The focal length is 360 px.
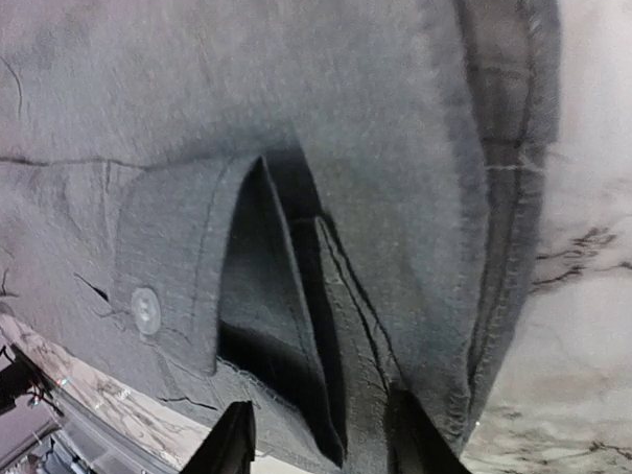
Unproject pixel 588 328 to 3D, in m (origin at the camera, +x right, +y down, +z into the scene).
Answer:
(0.069, 0.023, 0.071)

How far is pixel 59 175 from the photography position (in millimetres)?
146

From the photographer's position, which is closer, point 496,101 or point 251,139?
point 496,101

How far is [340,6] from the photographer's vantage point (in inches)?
2.23

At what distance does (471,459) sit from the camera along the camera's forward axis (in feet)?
0.341

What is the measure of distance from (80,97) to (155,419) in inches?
8.52

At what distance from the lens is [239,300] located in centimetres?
10.5

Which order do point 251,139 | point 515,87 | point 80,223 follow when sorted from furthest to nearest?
point 80,223
point 251,139
point 515,87

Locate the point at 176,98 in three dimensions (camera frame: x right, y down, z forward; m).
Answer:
(-0.038, -0.038, 0.089)

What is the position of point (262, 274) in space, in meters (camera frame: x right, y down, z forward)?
(-0.015, 0.010, 0.098)

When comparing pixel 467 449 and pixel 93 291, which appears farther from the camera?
pixel 93 291

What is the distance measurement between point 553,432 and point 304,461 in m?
0.103

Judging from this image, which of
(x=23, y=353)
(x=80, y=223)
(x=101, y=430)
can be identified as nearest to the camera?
(x=80, y=223)

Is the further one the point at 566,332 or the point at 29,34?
the point at 29,34

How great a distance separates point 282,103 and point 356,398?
3.53 inches

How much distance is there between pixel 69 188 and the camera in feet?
0.469

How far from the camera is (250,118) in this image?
0.273 feet

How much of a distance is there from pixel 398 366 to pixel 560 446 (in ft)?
0.216

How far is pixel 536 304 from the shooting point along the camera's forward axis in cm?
7.6

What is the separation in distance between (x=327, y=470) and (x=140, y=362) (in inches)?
4.58

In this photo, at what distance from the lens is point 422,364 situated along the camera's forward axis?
0.094 m

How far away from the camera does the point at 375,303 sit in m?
0.093

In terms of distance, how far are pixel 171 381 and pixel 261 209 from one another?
129 millimetres
